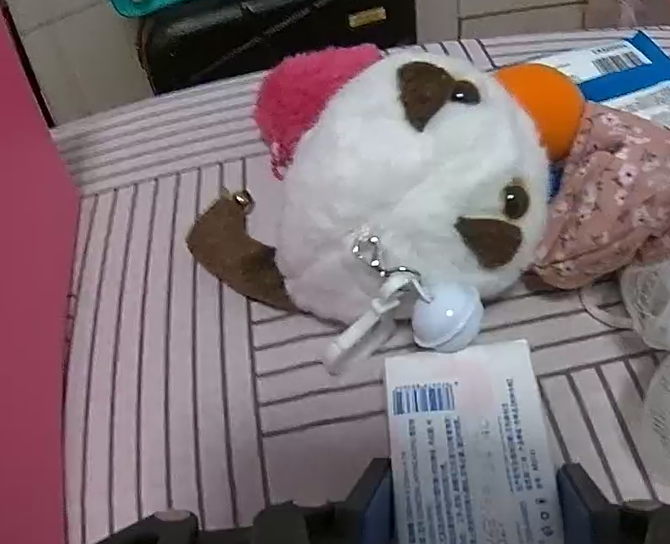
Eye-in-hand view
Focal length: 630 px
Input: Check whether the distance from the camera to point (x=374, y=178) exceeds 10 inches.
Output: No.
Input: Along the viewing direction, how far away is point (x=9, y=56)?
Output: Approximately 8.4 inches.
Input: Does point (x=181, y=97) appear deeper in the image than point (x=384, y=102)?
Output: Yes.
Input: Who is nearer to the camera, point (x=429, y=90) or point (x=640, y=24)?
Output: Point (x=429, y=90).
Input: Could you estimate how far point (x=405, y=404) is from the camera?
Output: Approximately 6.1 inches.
Input: How far are point (x=640, y=24) and point (x=429, y=90) from each other?
Output: Approximately 39.7 inches.
